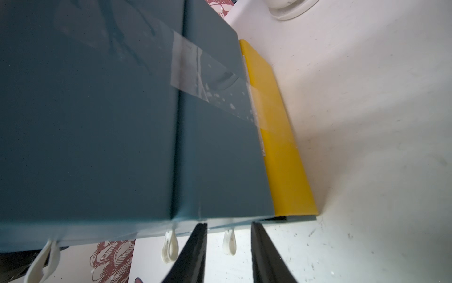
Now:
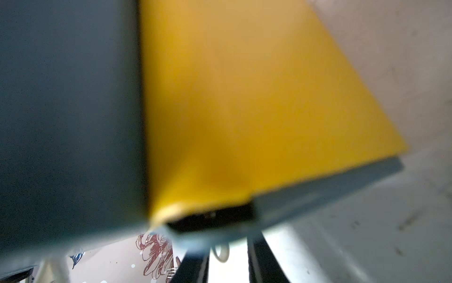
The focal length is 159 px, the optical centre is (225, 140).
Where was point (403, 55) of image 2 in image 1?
[311, 178]
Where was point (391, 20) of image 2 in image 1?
[309, 166]
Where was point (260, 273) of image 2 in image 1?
on the gripper
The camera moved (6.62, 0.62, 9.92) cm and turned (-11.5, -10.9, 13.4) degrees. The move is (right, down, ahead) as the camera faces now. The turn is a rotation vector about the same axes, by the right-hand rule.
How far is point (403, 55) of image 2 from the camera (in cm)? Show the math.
In image 1: (311, 178)
Lens distortion: small, but non-square pixels can throw off triangulation
Depth: about 5.3 cm
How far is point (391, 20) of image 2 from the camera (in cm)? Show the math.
In image 1: (309, 166)
Lens distortion: small, but non-square pixels can throw off triangulation
Depth: about 5.5 cm
